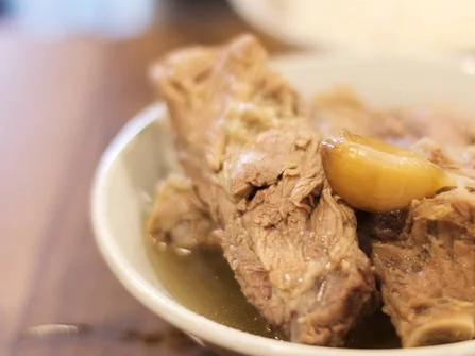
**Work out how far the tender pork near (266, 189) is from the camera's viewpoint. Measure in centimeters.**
The camera is 27.7 cm from the tender pork near (266, 189).

